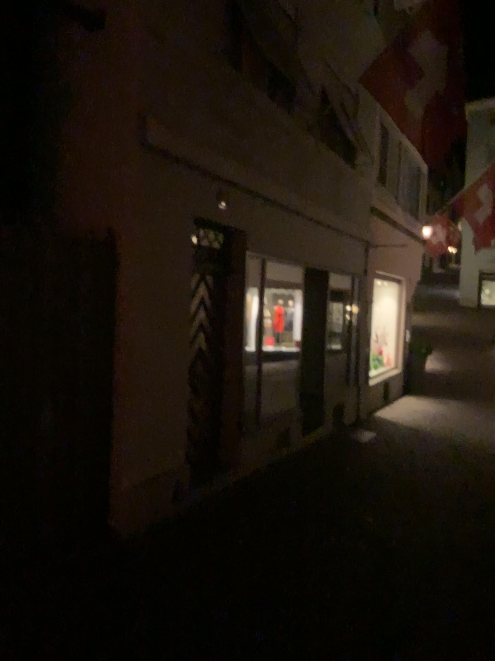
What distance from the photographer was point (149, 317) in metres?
4.13

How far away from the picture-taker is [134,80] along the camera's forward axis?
12.7 feet

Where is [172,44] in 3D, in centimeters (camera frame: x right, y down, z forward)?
(-57, -215, 427)

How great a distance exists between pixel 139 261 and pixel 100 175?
0.68m

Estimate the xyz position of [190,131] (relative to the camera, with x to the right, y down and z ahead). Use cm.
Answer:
(-45, -153, 445)

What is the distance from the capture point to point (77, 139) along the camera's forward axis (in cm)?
407

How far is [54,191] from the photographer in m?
4.16

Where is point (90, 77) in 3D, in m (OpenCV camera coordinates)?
(-1.13, -1.78, 4.02)

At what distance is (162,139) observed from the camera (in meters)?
4.12

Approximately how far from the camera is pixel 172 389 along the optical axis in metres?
4.52

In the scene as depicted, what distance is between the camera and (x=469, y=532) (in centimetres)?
455

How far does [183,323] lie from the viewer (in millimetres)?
4598

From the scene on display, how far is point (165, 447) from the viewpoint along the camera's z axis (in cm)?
445

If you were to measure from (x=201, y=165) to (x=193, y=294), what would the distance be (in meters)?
1.07
